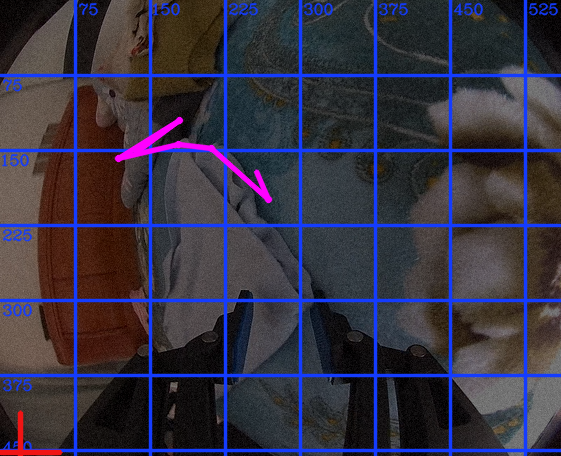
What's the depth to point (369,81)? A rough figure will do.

0.08 meters.

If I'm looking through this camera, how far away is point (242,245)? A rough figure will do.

0.15 meters.

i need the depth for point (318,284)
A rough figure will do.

0.12 meters.

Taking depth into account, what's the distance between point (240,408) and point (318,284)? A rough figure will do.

0.25 meters.

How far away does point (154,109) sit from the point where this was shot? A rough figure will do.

0.24 meters.

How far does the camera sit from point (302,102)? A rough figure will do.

0.11 meters.

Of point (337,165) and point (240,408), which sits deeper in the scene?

Point (240,408).

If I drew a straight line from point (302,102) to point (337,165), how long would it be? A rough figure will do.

0.05 meters.

